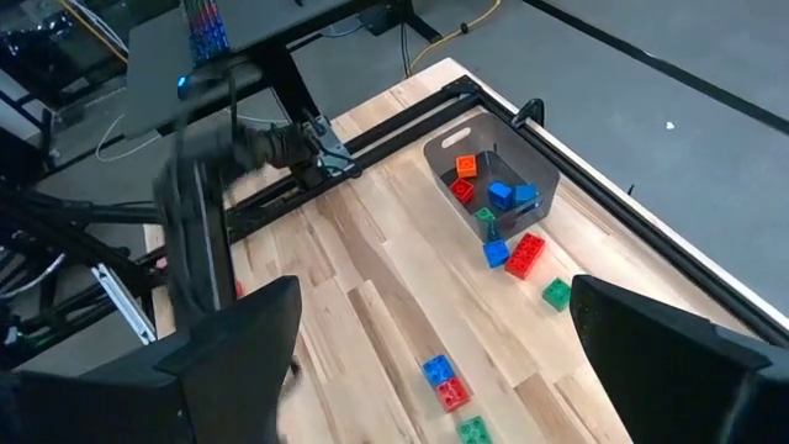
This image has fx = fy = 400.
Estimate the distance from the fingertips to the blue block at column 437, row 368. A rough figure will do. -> 45 centimeters
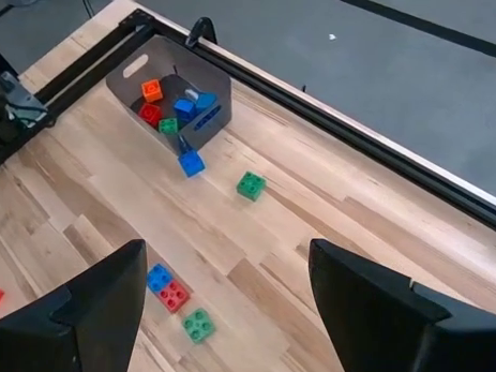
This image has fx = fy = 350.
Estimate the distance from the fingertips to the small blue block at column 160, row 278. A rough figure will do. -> 39 centimeters
